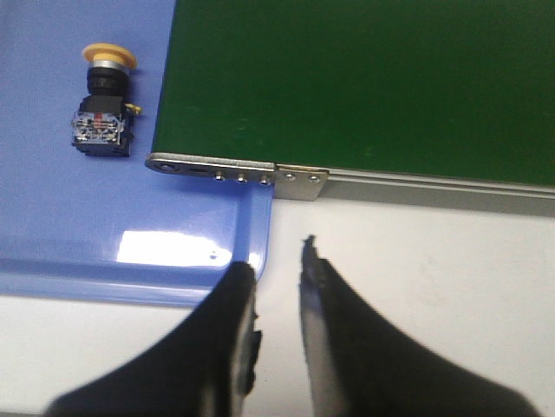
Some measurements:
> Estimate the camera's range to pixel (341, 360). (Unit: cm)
Roughly 7.8 cm.
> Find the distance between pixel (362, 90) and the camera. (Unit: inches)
Estimated at 11.0 in.
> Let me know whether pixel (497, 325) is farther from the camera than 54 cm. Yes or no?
no
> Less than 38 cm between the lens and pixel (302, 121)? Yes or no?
yes
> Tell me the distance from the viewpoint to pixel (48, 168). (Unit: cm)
The depth is 32.1 cm.
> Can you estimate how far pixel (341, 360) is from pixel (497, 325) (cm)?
That's roughly 28.2 cm.
